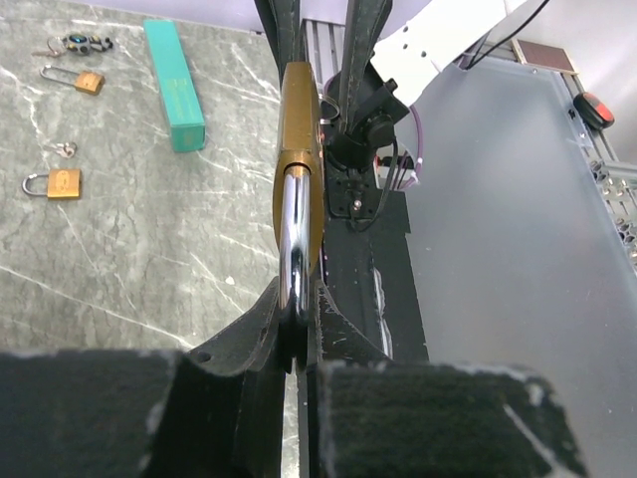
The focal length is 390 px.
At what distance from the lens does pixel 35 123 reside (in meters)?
0.47

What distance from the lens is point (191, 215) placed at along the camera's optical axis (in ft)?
1.52

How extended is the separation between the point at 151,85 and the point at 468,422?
0.60 metres

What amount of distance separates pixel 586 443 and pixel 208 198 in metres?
0.54

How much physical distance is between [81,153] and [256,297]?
274mm

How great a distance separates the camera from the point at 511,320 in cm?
50.3

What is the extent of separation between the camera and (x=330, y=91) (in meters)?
0.45

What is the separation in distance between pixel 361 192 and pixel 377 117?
4.54 inches

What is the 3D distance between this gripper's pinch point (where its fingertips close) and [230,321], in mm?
293

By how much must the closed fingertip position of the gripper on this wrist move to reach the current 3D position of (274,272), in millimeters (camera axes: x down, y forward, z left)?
(18, 307, 44)

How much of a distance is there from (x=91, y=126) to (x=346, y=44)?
0.44 meters

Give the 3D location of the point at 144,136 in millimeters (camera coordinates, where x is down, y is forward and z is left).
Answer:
(-133, 494, 220)

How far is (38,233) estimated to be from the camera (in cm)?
41.1

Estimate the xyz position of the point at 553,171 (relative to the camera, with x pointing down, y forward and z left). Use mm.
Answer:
(-118, 653, -400)

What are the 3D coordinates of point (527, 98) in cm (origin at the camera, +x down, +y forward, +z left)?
(-27.1, 72.9, -39.6)

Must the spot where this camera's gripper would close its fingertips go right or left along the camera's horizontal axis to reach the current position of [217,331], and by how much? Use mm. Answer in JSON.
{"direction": "left", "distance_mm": 100}

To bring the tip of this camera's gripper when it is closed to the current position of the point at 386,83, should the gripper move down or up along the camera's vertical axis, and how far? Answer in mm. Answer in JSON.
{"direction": "up", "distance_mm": 183}

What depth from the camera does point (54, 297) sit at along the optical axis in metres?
0.39

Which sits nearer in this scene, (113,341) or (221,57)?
(113,341)

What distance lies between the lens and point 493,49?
711mm

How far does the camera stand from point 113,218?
1.436 ft

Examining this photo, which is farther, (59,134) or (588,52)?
(588,52)

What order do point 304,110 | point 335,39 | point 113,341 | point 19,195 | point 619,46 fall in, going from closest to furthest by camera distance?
point 304,110 < point 113,341 < point 19,195 < point 335,39 < point 619,46

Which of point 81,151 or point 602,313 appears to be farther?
point 602,313

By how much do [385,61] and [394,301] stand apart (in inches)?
10.65

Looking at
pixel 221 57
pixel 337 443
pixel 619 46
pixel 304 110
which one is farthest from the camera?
pixel 619 46

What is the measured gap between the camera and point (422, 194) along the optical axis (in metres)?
0.56
